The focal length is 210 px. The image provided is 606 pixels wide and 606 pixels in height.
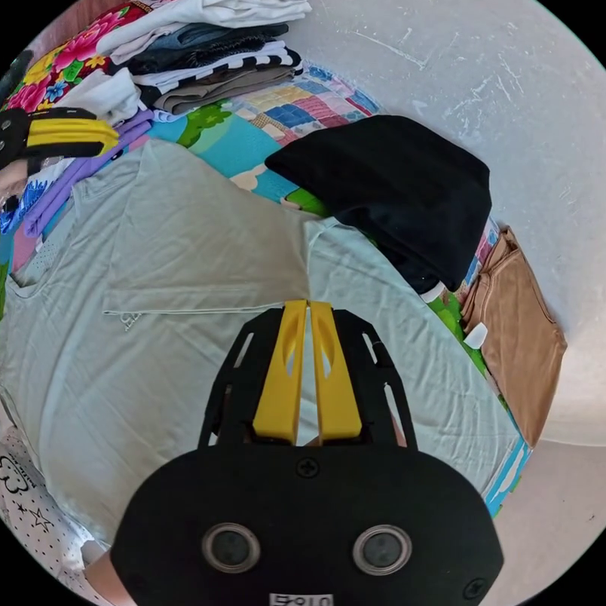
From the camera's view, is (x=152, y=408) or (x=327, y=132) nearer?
(x=152, y=408)

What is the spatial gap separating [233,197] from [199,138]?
190mm

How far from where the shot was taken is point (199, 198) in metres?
0.289

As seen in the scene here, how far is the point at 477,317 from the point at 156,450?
590mm

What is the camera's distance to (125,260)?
10.04 inches

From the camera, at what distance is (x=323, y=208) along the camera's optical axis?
0.324m

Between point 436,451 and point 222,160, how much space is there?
0.636 metres

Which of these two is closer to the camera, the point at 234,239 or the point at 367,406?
the point at 367,406

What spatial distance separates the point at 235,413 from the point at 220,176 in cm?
35.9

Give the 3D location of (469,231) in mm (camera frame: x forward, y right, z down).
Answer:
(262, 262, -113)

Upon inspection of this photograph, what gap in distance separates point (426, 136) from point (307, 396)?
0.583m

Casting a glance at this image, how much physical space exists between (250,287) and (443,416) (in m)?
0.378

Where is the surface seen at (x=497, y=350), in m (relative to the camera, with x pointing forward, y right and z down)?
(0.336, 0.420, 0.102)

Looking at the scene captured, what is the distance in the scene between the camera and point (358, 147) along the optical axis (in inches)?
12.07

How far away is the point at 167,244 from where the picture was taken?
0.886ft

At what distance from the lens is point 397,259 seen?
30.2 centimetres

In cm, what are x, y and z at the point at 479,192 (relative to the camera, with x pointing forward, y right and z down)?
(30.2, 35.1, -22.2)

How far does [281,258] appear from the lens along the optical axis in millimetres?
287

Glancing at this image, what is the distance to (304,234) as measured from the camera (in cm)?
29.5

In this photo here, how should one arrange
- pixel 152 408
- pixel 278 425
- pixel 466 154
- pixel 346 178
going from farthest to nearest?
1. pixel 466 154
2. pixel 346 178
3. pixel 152 408
4. pixel 278 425

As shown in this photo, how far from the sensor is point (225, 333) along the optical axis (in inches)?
10.31

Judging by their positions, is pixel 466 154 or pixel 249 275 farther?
pixel 466 154

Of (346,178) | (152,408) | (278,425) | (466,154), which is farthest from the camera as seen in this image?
(466,154)
